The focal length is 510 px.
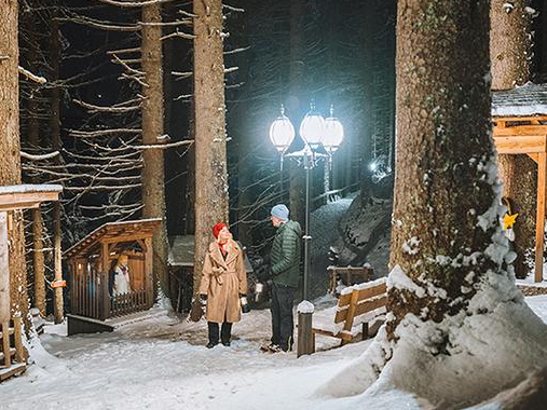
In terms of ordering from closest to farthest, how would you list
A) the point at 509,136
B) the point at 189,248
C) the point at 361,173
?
the point at 509,136, the point at 189,248, the point at 361,173

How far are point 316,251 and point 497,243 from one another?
20.6m

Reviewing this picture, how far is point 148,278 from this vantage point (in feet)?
43.1

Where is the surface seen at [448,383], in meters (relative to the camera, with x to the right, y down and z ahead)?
(1.42, 1.47, 4.50)

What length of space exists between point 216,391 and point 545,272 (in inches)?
298

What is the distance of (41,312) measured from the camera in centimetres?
1626

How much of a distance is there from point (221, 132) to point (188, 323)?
454cm

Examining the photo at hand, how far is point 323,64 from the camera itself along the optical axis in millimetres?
27292

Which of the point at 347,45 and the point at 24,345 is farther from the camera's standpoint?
the point at 347,45

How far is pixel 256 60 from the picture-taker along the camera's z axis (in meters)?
24.6

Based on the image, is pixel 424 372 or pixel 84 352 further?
pixel 84 352

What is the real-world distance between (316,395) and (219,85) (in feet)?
27.2

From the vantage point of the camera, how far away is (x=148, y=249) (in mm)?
12926

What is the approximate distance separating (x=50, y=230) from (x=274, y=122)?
585 inches

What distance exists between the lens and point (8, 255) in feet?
25.3

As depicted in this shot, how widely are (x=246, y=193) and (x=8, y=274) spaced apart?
59.7 ft

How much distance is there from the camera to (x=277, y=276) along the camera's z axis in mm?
8596

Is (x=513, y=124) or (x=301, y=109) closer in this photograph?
(x=513, y=124)

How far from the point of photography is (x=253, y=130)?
81.2ft

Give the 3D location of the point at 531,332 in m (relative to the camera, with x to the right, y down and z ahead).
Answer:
(2.18, 1.09, 4.75)

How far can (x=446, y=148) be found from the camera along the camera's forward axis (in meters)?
4.91

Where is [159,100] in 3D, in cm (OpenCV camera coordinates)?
(-321, -292, 1391)

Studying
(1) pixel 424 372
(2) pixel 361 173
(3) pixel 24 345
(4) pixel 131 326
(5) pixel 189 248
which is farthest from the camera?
(2) pixel 361 173
